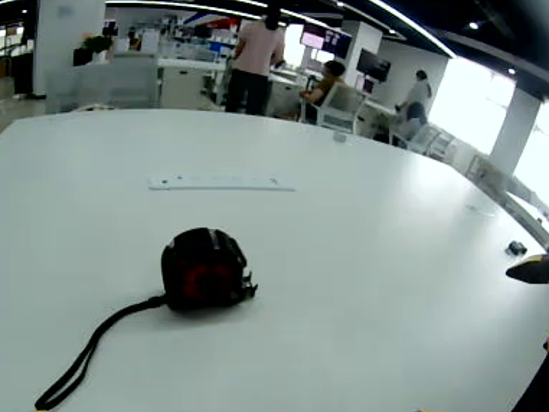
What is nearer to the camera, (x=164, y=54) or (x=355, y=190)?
(x=355, y=190)

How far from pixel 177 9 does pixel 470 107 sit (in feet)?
19.681

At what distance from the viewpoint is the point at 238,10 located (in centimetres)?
566.3

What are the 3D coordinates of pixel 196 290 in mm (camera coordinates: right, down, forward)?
(-78, 84, 291)

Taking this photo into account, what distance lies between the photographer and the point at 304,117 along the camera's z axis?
3507mm

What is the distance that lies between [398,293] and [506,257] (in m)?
0.656

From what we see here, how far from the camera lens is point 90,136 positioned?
26.47 inches

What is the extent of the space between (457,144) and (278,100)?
3.521 m

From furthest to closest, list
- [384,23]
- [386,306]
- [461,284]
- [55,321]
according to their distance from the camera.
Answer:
[384,23] > [461,284] > [386,306] > [55,321]

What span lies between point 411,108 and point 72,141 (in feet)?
14.153

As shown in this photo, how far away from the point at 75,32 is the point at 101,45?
3.699 feet

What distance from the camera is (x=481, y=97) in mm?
4478

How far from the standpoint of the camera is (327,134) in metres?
1.222

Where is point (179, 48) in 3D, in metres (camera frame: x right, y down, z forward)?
(-1.592, -2.936, 4.833)

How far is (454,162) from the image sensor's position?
4931mm

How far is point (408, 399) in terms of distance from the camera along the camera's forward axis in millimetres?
270

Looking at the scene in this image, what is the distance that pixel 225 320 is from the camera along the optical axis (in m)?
0.306

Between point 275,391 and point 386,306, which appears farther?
point 386,306

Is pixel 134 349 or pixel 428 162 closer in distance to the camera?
pixel 134 349

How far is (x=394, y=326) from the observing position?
36.9 cm

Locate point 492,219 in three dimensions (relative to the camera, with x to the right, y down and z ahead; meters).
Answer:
(0.939, 0.004, 1.079)

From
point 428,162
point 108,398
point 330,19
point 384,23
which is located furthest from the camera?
point 330,19

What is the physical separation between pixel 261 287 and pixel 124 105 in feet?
3.191
